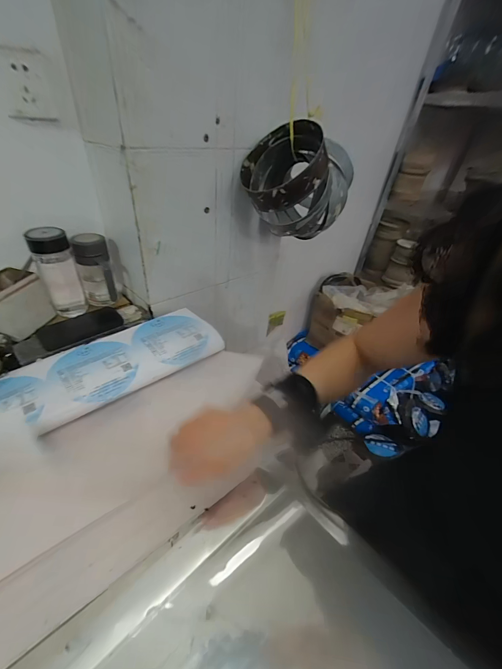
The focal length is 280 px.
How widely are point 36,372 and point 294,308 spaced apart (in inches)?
45.68

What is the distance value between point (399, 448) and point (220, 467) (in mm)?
1150

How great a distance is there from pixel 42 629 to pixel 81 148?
77.5 cm

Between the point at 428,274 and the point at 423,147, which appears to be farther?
the point at 423,147

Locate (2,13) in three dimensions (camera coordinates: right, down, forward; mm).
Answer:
(-493, -613, 605)

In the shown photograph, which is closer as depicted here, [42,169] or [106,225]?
[42,169]

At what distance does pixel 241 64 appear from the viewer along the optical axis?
2.390ft

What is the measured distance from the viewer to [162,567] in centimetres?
29.0

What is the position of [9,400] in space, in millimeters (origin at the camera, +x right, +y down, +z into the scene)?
(-386, 112, 403)

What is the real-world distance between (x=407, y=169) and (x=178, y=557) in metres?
1.726

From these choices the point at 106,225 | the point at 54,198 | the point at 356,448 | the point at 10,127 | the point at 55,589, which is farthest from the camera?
the point at 356,448

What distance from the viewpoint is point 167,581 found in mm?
276

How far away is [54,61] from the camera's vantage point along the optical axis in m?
0.516

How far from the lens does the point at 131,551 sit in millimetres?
303

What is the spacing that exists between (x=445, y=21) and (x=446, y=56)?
0.333 feet

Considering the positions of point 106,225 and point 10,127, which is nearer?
point 10,127

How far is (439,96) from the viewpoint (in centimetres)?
128.8

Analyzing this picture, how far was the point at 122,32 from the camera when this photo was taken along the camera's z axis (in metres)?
0.439

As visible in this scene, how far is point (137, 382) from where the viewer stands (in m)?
0.482

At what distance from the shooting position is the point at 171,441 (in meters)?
0.372

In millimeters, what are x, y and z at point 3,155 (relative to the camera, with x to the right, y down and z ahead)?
(-475, -328, 549)

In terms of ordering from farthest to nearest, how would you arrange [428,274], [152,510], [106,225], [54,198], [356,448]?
[356,448] > [106,225] > [54,198] > [152,510] > [428,274]

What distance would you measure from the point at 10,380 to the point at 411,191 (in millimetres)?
1777
